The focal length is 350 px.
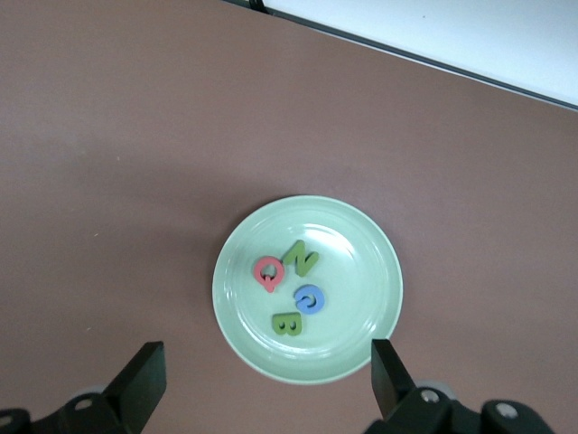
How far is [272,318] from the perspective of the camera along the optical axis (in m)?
0.380

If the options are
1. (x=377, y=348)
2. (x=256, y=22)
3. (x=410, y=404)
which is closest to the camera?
(x=410, y=404)

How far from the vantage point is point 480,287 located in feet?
1.284

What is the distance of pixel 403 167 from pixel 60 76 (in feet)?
1.258

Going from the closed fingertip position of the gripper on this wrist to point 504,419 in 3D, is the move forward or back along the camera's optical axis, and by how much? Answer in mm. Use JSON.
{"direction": "back", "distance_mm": 73}

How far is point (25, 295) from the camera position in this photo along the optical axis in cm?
38.1

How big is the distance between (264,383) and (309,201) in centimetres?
21.1

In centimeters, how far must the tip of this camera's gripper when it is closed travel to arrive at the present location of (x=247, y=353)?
22.4

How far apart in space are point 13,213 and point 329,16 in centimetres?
40.4

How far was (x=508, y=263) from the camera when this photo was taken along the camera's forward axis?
15.39 inches

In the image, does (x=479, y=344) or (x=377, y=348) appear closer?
(x=377, y=348)

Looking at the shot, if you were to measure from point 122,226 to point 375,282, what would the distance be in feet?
0.926

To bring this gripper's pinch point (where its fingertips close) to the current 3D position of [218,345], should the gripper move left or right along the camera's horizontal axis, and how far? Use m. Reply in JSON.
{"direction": "left", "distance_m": 0.071}

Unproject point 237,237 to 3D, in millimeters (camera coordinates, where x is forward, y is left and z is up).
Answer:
(362, 56, -19)

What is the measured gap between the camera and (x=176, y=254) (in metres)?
0.383

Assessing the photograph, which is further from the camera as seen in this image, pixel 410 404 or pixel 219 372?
pixel 219 372

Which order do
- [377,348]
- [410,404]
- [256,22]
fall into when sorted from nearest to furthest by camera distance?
[410,404], [377,348], [256,22]

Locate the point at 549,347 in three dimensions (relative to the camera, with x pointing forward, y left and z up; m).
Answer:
(0.396, -0.295, -0.148)

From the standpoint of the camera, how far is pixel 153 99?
375mm

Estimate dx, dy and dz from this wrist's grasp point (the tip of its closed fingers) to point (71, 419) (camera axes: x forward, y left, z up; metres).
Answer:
(-0.067, 0.050, 0.004)

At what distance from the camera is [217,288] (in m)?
0.365

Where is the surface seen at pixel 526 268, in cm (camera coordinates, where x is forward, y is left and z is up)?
(39.1, -26.6, -5.6)

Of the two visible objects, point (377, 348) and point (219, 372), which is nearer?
point (377, 348)

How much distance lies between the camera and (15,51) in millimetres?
370

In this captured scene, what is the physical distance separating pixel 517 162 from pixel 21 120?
54.6cm

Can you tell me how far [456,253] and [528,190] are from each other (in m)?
0.108

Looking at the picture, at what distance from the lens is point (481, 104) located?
1.257 ft
